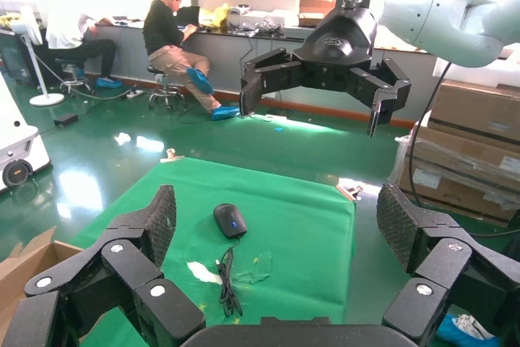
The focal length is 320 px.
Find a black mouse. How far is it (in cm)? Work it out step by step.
Location: (229, 218)
Edge pixels: (221, 204), (238, 238)
Size in pixels = √((238 - 221)² + (238 - 204)²) = 38 px
Physical size ≈ 8.8 cm
Distance = focal length · physical size / size in pixels = 320 · 8.8 / 38 = 74.1 cm
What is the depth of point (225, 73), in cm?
292.2
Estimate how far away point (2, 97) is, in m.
1.67
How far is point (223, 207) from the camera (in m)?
0.72
